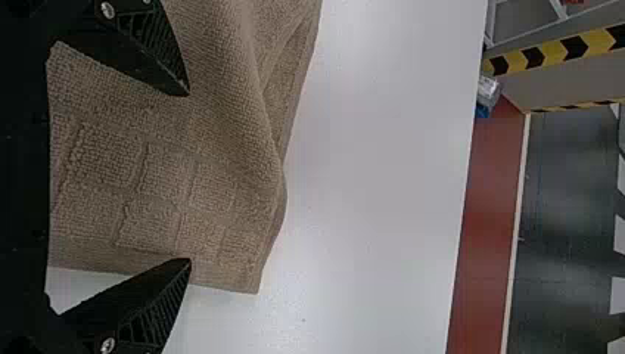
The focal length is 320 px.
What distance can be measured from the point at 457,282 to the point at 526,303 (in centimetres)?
123.7

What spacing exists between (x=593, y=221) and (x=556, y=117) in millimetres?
1894

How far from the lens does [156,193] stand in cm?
18.3

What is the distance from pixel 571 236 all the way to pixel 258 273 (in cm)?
439.1

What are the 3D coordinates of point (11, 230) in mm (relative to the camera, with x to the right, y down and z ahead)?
(-92, 17, 96)

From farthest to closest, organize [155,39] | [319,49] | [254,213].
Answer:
[319,49], [254,213], [155,39]

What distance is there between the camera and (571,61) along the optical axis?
1.776m

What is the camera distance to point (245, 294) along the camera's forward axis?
21.6 centimetres

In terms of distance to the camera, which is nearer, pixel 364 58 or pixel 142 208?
pixel 142 208

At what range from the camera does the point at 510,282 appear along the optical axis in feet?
8.157

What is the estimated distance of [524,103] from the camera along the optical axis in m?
2.377

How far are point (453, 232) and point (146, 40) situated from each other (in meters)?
0.361

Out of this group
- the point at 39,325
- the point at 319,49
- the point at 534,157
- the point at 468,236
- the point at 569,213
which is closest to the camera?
the point at 39,325

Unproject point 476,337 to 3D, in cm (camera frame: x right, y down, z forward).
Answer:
(108.3, 109.6, 215.4)

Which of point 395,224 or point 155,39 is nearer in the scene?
point 155,39

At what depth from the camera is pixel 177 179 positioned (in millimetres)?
189

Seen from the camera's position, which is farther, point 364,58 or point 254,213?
point 364,58

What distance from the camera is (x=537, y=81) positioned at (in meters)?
2.043

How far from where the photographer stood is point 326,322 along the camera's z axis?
261 millimetres

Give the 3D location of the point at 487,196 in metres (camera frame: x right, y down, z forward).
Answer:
(1.186, 0.149, 2.224)

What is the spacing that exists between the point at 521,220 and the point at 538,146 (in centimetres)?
74.7

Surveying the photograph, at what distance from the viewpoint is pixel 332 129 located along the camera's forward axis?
0.263 metres

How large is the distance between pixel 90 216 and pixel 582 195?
488.8 cm
